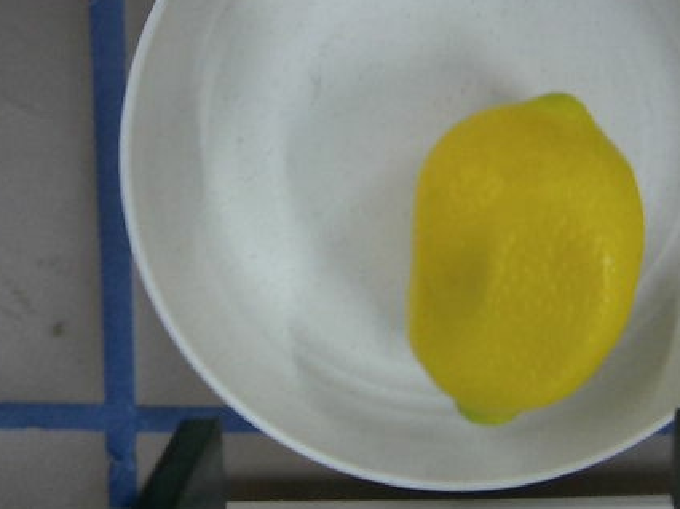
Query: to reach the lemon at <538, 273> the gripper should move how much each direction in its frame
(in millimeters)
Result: 29 to the right, then 23 up, then 47 forward
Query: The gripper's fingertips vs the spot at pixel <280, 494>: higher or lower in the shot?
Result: higher
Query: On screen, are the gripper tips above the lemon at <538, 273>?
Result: no
